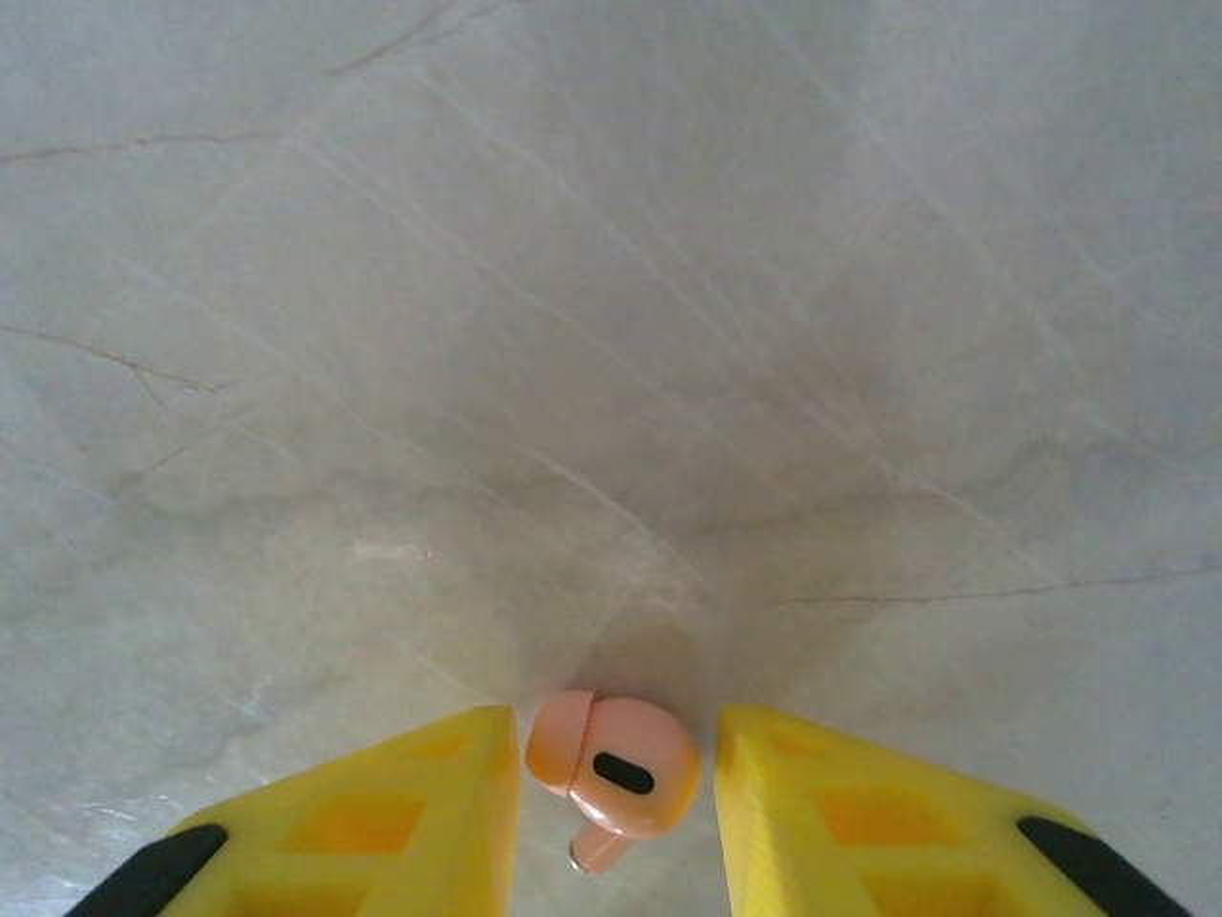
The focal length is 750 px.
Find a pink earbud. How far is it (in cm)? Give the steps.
Location: (611, 765)
Edges: (581, 691), (650, 838)
Span in the image = sqrt((650 - 581)^2 + (838 - 691)^2) = 162 px
True span ≈ 2.1 cm
Depth = focal length * true span / span in the image = 750 * 2.1 / 162 = 9.7 cm
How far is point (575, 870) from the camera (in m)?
0.113
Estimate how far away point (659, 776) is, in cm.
9.4
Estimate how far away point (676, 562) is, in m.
0.087
